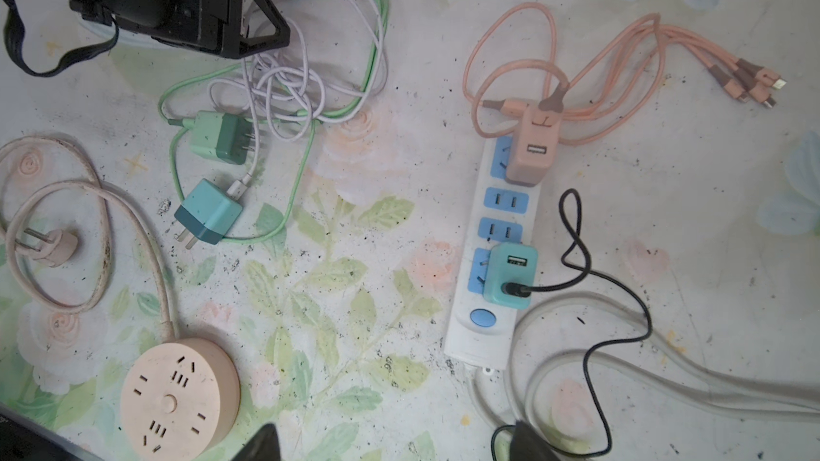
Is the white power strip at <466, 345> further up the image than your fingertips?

yes

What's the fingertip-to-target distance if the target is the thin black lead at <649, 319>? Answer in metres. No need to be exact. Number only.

0.27

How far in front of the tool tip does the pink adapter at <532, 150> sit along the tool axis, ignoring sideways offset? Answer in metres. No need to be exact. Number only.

0.17

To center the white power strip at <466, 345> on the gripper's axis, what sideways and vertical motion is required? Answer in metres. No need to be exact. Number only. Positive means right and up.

(0.06, -0.09)

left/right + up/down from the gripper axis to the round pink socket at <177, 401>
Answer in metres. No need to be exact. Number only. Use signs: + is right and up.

(-0.19, -0.15)

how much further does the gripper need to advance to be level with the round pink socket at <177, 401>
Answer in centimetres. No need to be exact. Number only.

14

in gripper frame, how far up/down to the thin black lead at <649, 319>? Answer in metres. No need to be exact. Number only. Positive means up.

-0.07

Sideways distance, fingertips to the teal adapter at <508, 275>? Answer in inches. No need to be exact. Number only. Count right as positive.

3

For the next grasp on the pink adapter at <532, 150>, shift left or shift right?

right

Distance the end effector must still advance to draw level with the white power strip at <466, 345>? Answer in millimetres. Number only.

137

